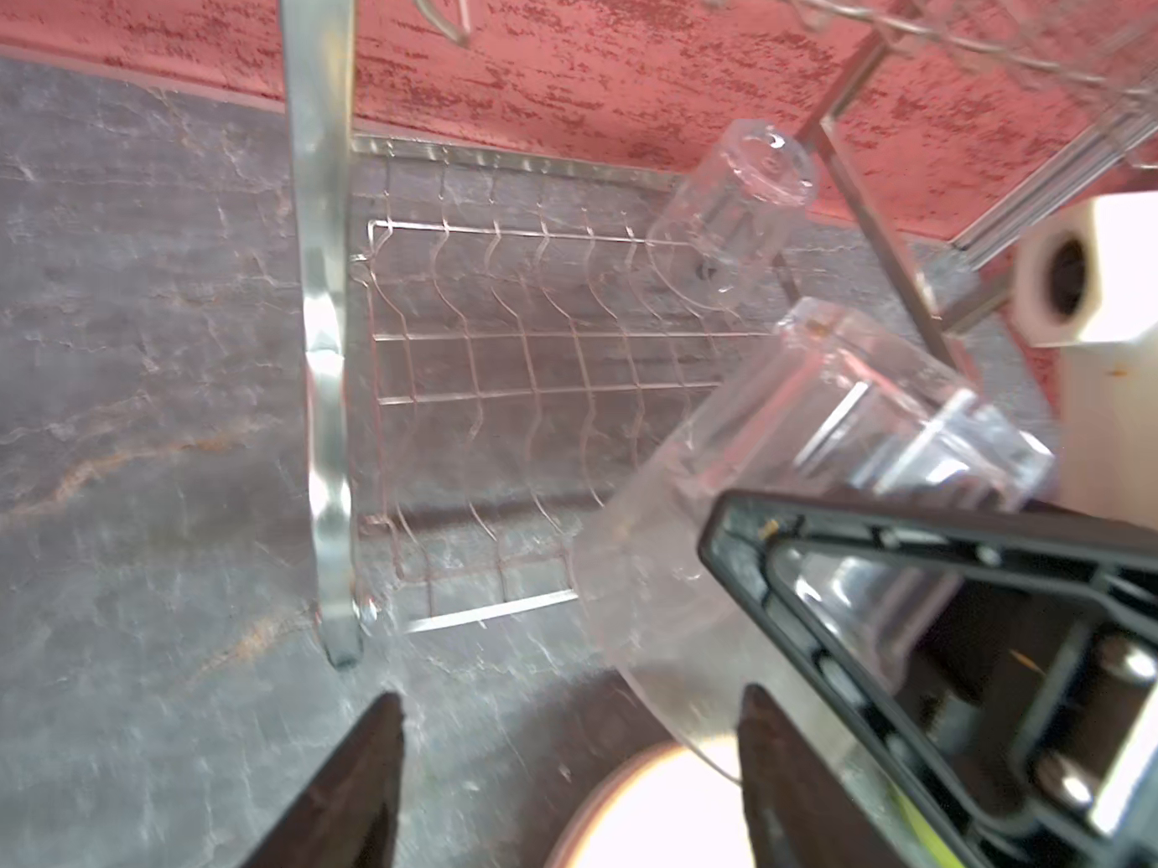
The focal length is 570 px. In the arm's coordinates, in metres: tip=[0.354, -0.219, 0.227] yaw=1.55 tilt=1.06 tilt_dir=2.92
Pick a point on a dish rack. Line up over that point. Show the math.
Dish rack: pixel (506, 356)
Going straight down, the gripper lands at: (410, 760)
Gap right in the image ≈ 0.033 m
Gap up in the image ≈ 0.224 m
Image right, in the arm's axes = (cos(yaw), sin(yaw)) = (cos(1.55), sin(1.55)) = (0.021, 1.000)
Image up, in the arm's axes = (-sin(yaw), cos(yaw)) = (-1.000, 0.021)
Move = gap right * image right + gap up * image up = 0.033 * (0.021, 1.000) + 0.224 * (-1.000, 0.021) = (-0.223, 0.038) m
Goal = tip + move = (0.354, -0.219) + (-0.223, 0.038) = (0.131, -0.181) m
Length of the move = sqrt((-0.223)^2 + 0.038^2) = 0.226 m
Already lined up (within 0.02 m)? 0.226 >= 0.02, so no
